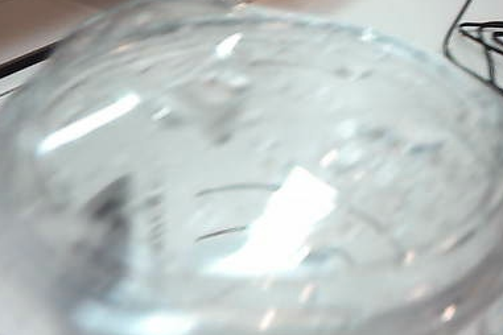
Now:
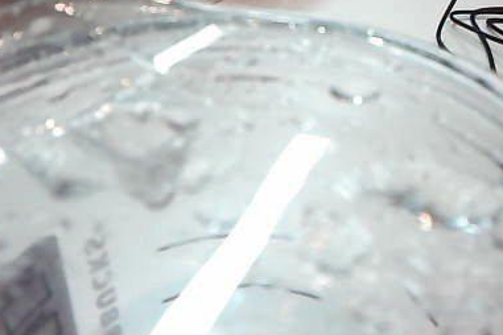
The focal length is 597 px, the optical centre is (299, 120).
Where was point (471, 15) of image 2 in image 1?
[479, 27]
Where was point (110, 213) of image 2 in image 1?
[147, 176]
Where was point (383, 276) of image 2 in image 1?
[374, 242]
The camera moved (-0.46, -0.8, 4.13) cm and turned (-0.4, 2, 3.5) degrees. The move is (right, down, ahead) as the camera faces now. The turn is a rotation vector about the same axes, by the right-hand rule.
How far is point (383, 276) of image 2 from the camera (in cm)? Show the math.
Match in image 1: (374, 242)
Lens distortion: small
Without the rotation = (374, 242) rotated by (0.4, -2, -3.5) degrees = (360, 233)
Disparity in y = 233 − 276 = -43 px
Pixels from centre = 233 − 120 = 113 px
Depth = (focal length × move down − pixels from centre × move ahead) ÷ disparity = (597 × (-0.8) − 113 × 4.13) ÷ (-43) = (-477.6 − 466.69) ÷ (-43) = -944.29 ÷ (-43) = 22.0 cm
